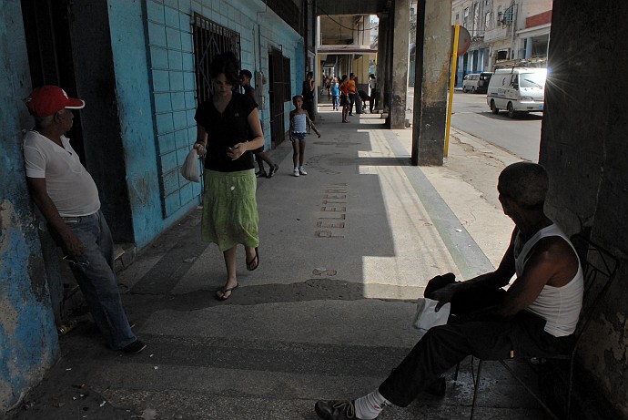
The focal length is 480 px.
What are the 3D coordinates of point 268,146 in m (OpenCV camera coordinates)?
(-1.12, -1.55, 11.76)

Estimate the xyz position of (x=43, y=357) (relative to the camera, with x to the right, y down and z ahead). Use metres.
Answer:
(-1.58, 0.86, 2.81)

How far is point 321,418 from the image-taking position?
2506mm

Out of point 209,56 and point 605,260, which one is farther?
point 209,56

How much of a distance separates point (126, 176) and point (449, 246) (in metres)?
3.31

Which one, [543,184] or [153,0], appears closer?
[543,184]

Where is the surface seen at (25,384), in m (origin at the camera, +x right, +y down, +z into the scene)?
(-1.58, 0.95, 2.64)

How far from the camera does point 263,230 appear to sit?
5.68 metres

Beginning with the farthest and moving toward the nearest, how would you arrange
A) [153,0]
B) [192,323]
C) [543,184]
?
[153,0] > [192,323] > [543,184]

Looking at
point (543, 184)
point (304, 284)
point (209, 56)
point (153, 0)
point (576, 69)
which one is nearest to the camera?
point (543, 184)

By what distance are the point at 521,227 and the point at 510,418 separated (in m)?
1.03

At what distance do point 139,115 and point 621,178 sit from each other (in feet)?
13.7

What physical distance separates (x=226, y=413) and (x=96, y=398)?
756mm

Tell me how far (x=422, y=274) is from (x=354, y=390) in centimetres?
188

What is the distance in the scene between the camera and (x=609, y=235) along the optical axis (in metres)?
2.33

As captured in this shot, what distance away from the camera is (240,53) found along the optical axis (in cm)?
868

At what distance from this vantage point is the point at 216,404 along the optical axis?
266cm

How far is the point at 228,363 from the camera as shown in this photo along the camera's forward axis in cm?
302

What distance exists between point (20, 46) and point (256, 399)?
2367 millimetres

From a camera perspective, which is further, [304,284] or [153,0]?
[153,0]

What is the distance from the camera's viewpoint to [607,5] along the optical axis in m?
2.42

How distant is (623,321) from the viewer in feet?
7.27

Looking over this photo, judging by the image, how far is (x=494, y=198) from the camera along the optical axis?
7293 mm
